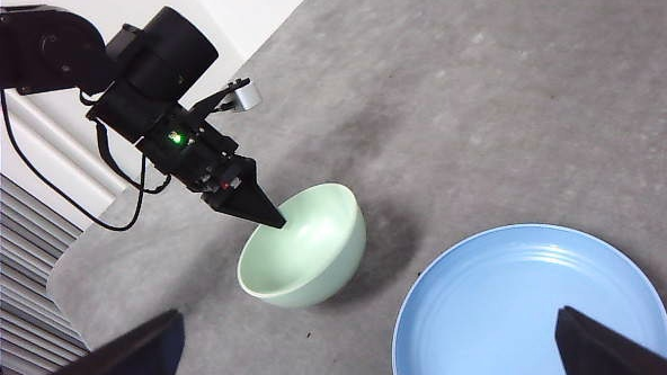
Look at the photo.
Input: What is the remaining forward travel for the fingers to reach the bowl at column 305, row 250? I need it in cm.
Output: 37.5 centimetres more.
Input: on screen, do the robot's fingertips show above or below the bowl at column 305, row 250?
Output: The robot's fingertips appear below the bowl at column 305, row 250 in the 2D image.
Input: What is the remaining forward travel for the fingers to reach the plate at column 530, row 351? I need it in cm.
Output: 21.3 centimetres more.
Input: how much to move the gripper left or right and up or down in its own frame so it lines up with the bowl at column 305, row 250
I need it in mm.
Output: Move 67 millimetres left and 168 millimetres down.
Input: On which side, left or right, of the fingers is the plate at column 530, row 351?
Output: Going by the photo, right.
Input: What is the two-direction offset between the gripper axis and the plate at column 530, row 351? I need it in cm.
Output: Go 12.1 centimetres right and 17.3 centimetres down.
